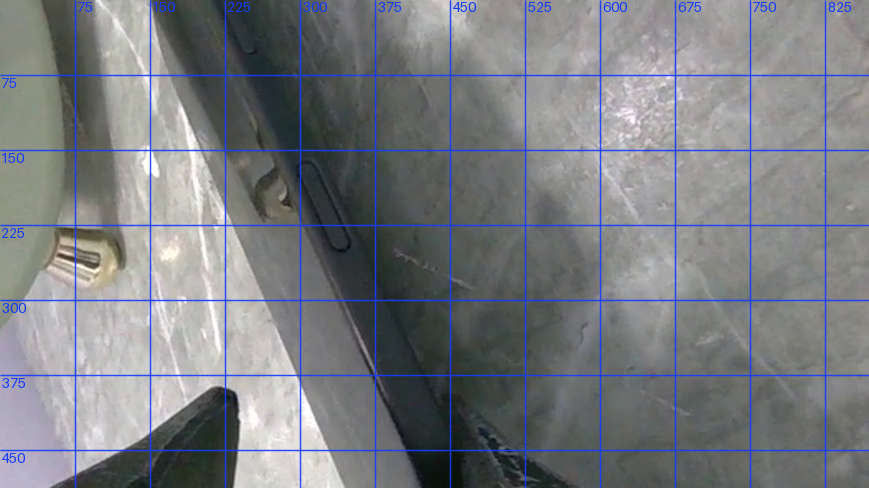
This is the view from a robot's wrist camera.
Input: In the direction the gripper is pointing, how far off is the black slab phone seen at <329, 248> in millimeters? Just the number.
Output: 11
